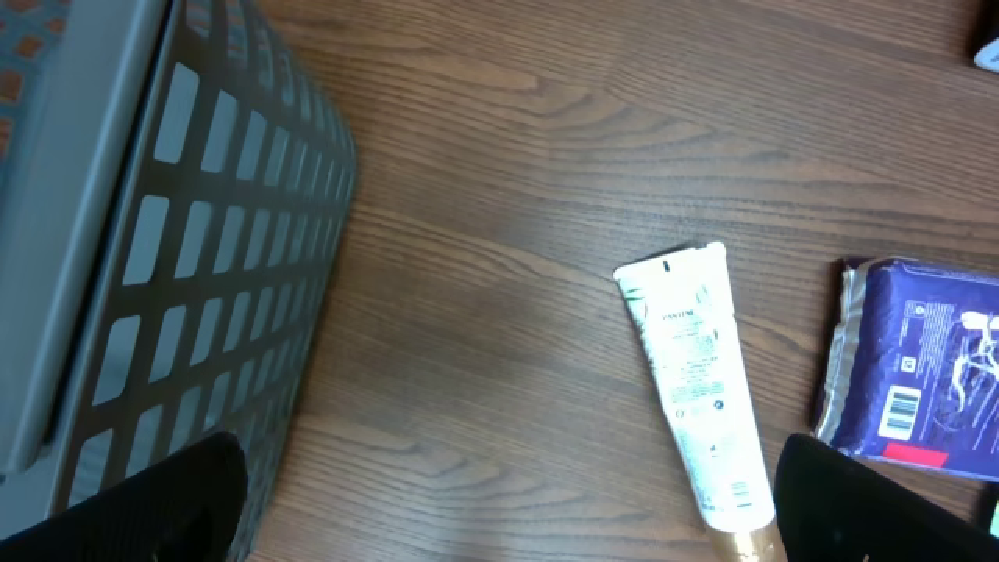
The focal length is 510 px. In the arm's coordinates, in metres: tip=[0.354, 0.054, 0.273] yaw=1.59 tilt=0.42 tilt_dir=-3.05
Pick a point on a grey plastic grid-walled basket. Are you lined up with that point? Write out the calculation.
Grey plastic grid-walled basket: at (199, 283)
Where the gripper would land: (511, 313)
Error right in the picture ≈ -0.108 m
Error up in the picture ≈ 0.029 m
Picture right, in the arm's axes = (cos(yaw), sin(yaw)) = (cos(1.59), sin(1.59)) = (-0.019, 1.000)
Picture up, in the arm's axes = (-sin(yaw), cos(yaw)) = (-1.000, -0.019)
Move = error right × picture right + error up × picture up = -0.108 × (-0.019, 1.000) + 0.029 × (-1.000, -0.019) = (-0.027, -0.109) m
New position = tip + move = (0.354, 0.054) + (-0.027, -0.109) = (0.327, -0.055) m
Length of the move = √((-0.027)² + (-0.109)²) = 0.112 m
Lined up (within 0.02 m)? 0.112 ≥ 0.02, so no
